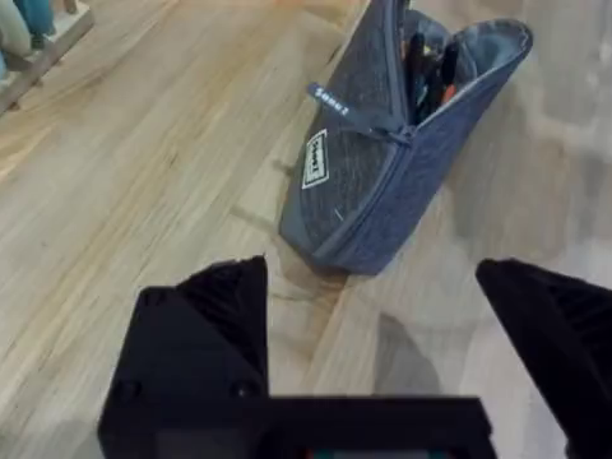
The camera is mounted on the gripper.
The z-distance from the camera to the surface at <560, 251> is 36.7cm.
The camera sees the surface at <311, 219> at a depth of 28.6cm.
As the crow flies, the surface at <50, 168> to the surface at <543, 291> is 29.1cm.
Seen from the camera, the surface at <509, 358> lies at a depth of 31.8cm.
A string stretched from the surface at <560, 251> to the surface at <223, 22> would measure 32.4cm.
The real-world distance between the surface at <509, 358> and the surface at <282, 189> is approximately 19.0cm.
Between the surface at <50, 168> and the surface at <543, 291>, the one more in the foreground is the surface at <543, 291>.
The depth of the surface at <223, 22> is 38.9cm.
